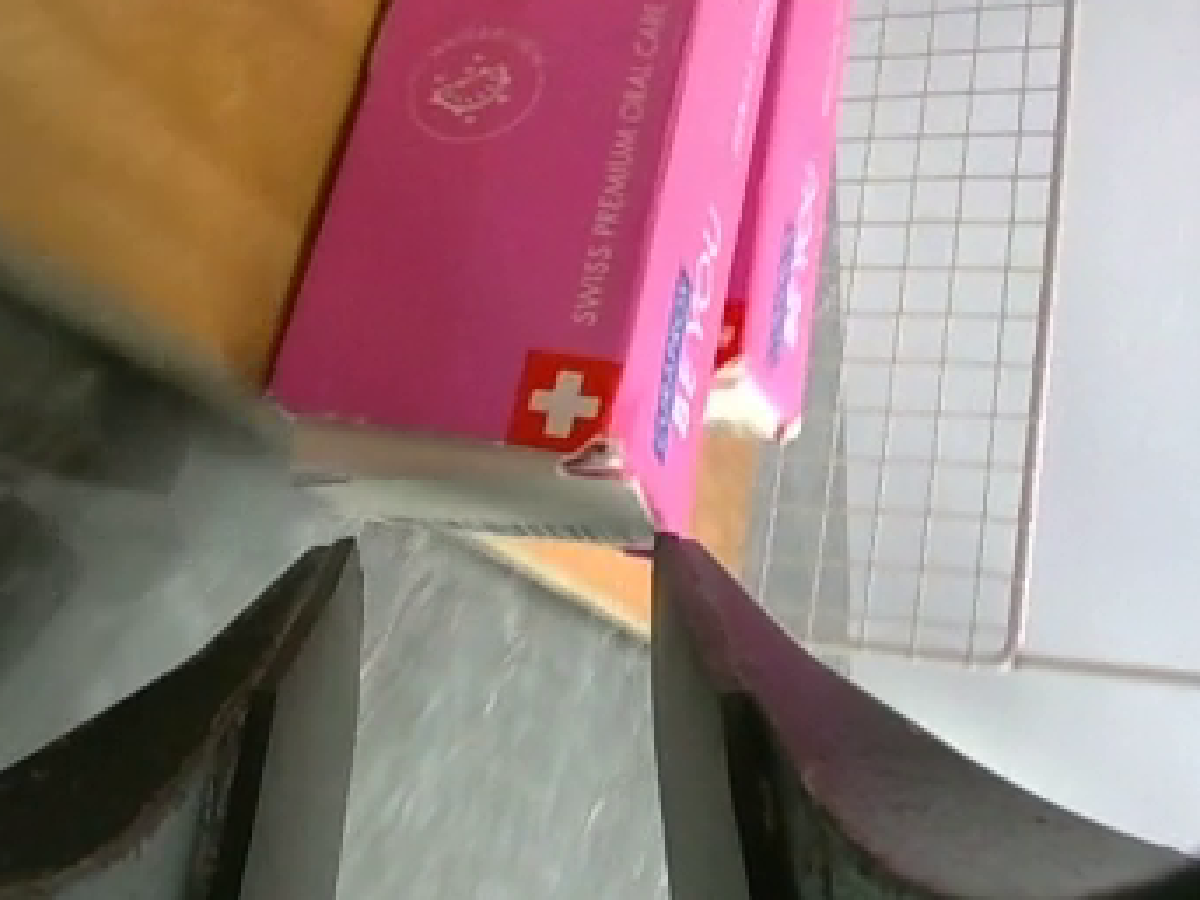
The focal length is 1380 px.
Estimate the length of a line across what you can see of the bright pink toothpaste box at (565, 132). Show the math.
Real size ≈ 4.6 cm
Edge pixels: (365, 94), (747, 167)
Size in the image = √((747 - 365)² + (167 - 94)²) = 389 px
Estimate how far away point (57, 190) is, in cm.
11.3
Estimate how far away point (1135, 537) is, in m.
0.564
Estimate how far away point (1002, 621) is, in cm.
60.0
